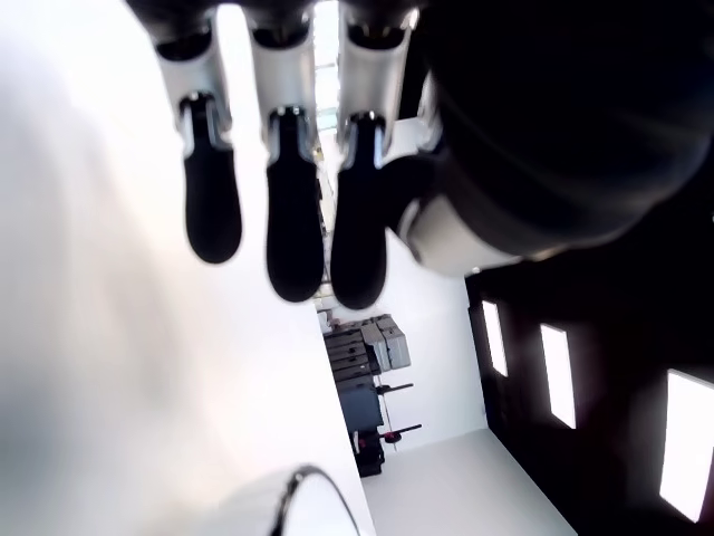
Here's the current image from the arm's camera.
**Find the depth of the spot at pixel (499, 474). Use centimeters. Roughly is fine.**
361

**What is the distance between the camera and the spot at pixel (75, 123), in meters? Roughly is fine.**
0.09

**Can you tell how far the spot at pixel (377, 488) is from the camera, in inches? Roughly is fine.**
147

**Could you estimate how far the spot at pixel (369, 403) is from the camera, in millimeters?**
3358

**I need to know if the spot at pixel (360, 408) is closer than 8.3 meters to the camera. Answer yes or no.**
Yes.

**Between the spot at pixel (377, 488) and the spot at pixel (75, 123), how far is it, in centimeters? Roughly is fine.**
414

